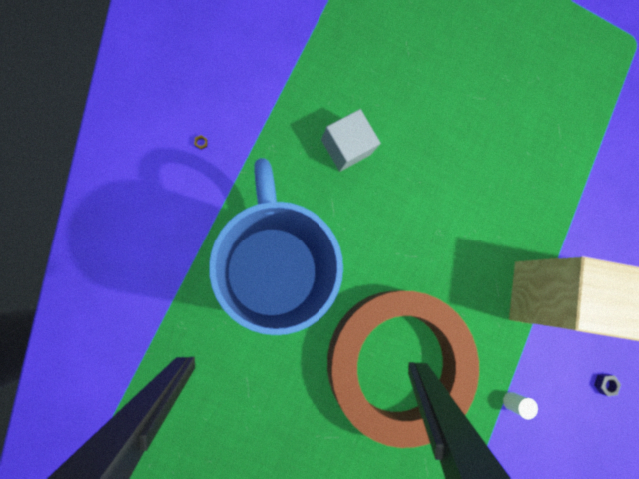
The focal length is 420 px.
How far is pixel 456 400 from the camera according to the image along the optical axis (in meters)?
0.315

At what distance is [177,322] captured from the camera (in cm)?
31.6

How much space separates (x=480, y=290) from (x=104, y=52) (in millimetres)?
355

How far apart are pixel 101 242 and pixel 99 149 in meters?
0.071

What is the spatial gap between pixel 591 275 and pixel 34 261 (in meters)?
1.067

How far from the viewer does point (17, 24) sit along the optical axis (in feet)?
3.298

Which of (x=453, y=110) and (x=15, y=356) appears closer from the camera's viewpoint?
(x=453, y=110)

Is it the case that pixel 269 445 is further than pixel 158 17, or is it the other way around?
pixel 158 17

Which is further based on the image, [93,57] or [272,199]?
[93,57]

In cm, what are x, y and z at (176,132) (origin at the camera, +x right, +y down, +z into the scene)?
(-11.1, -8.3, 33.0)

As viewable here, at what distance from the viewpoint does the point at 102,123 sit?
32.3 centimetres

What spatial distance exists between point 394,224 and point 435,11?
0.193 m

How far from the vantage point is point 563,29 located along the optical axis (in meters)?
0.388

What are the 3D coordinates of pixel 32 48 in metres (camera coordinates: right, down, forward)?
(-0.679, -0.453, 1.005)

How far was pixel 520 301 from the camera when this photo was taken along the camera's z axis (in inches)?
13.39

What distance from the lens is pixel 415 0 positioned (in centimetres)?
37.0

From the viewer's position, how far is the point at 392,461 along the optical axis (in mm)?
327
